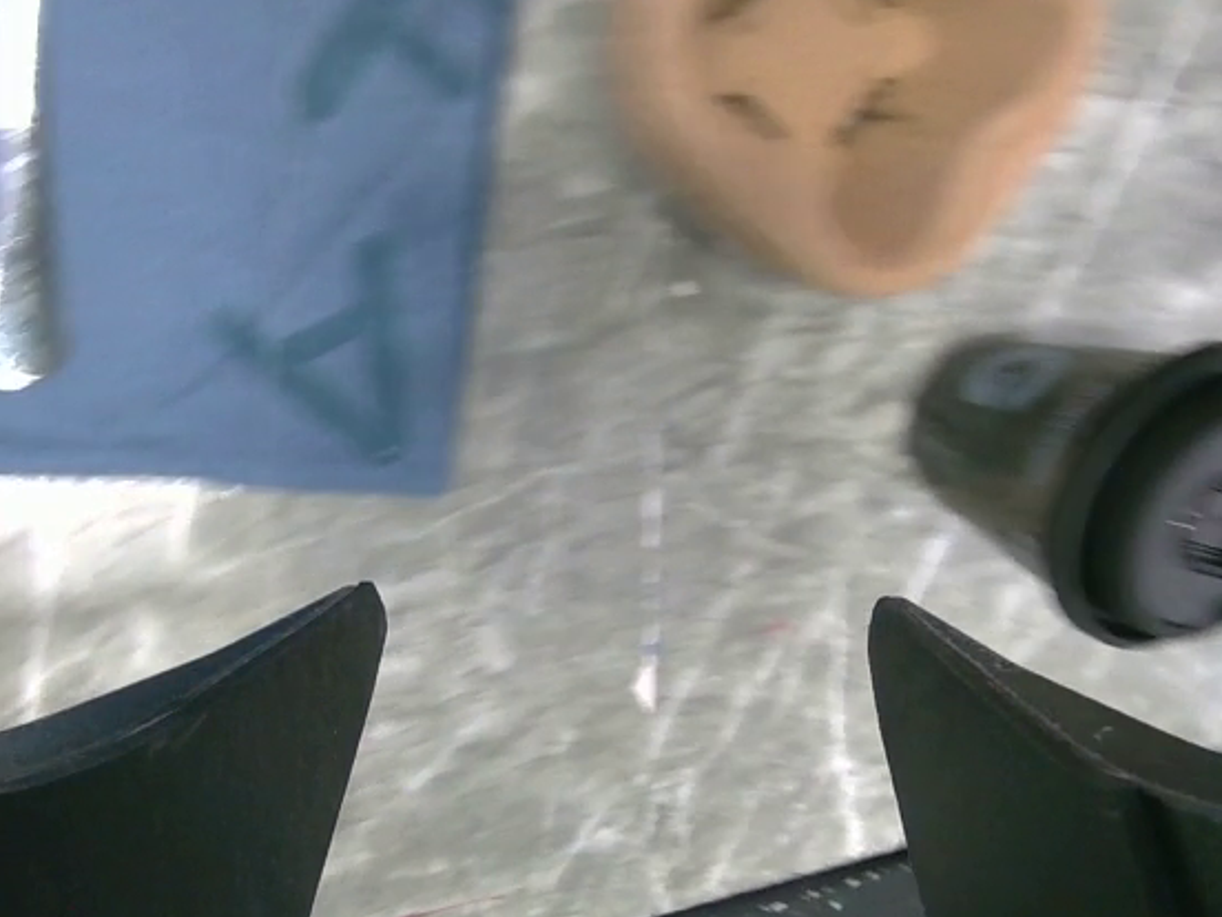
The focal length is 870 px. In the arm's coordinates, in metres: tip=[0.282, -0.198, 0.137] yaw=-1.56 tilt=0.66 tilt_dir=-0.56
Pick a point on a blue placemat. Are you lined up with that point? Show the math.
Blue placemat: at (273, 136)
Where the gripper would land, going straight down: (478, 436)
Gap right in the image ≈ -0.046 m
Gap up in the image ≈ 0.082 m
Image right, in the arm's axes = (cos(yaw), sin(yaw)) = (cos(-1.56), sin(-1.56)) = (0.011, -1.000)
Image up, in the arm's axes = (-sin(yaw), cos(yaw)) = (1.000, 0.011)
Move = gap right × image right + gap up × image up = -0.046 × (0.011, -1.000) + 0.082 × (1.000, 0.011) = (0.081, 0.047) m
Goal = tip + move = (0.282, -0.198) + (0.081, 0.047) = (0.363, -0.151) m
Distance to move = √(0.081² + 0.047²) = 0.094 m
Lined up (within 0.02 m)? 0.094 ≥ 0.02, so no
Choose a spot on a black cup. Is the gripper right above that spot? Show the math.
Black cup: at (1143, 479)
Where the gripper would land, going straight down: (478, 436)
Gap right in the image ≈ 0.149 m
Gap up in the image ≈ 0.000 m
Image right, in the arm's axes = (cos(yaw), sin(yaw)) = (cos(-1.56), sin(-1.56)) = (0.011, -1.000)
Image up, in the arm's axes = (-sin(yaw), cos(yaw)) = (1.000, 0.011)
Move = gap right × image right + gap up × image up = 0.149 × (0.011, -1.000) + 0.000 × (1.000, 0.011) = (0.002, -0.149) m
Goal = tip + move = (0.282, -0.198) + (0.002, -0.149) = (0.284, -0.347) m
Distance to move = √(0.002² + (-0.149)²) = 0.149 m
Lined up (within 0.02 m)? 0.149 ≥ 0.02, so no
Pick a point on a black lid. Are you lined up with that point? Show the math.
Black lid: at (1203, 514)
Where the gripper would land, going straight down: (478, 436)
Gap right in the image ≈ 0.169 m
Gap up in the image ≈ -0.011 m
Image right, in the arm's axes = (cos(yaw), sin(yaw)) = (cos(-1.56), sin(-1.56)) = (0.011, -1.000)
Image up, in the arm's axes = (-sin(yaw), cos(yaw)) = (1.000, 0.011)
Move = gap right × image right + gap up × image up = 0.169 × (0.011, -1.000) + (-0.011) × (1.000, 0.011) = (-0.009, -0.169) m
Goal = tip + move = (0.282, -0.198) + (-0.009, -0.169) = (0.273, -0.367) m
Distance to move = √((-0.009)² + (-0.169)²) = 0.169 m
Lined up (within 0.02 m)? 0.169 ≥ 0.02, so no
